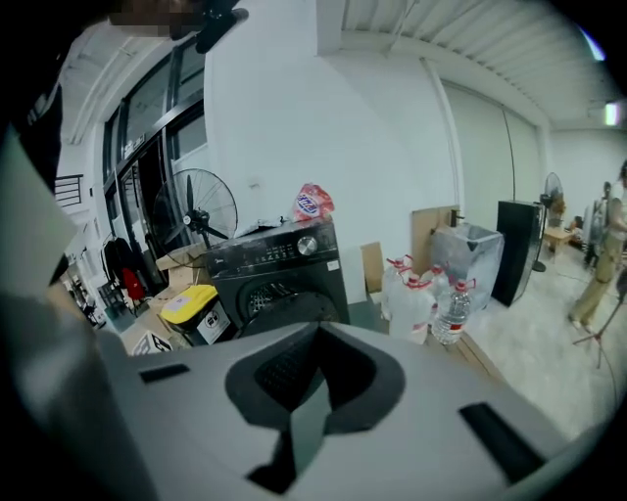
### Where along the depth axis is the surface at (x=183, y=268), counting from the camera?
48.9 inches

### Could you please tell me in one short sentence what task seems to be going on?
The gripper seems to be facing a front-loading washing machine, perhaps for a laundry task.

### What's the distance to the surface at (x=337, y=232) from the camera position?
51.2 inches

### In terms of depth, which comes first from the camera: the surface at (x=334, y=139) or the machine located at (x=279, y=259)?
the machine located at (x=279, y=259)

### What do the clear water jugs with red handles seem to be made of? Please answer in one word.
Plastic

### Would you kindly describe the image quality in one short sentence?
The image is a wide fisheye view with dark corners and somewhat soft detail.

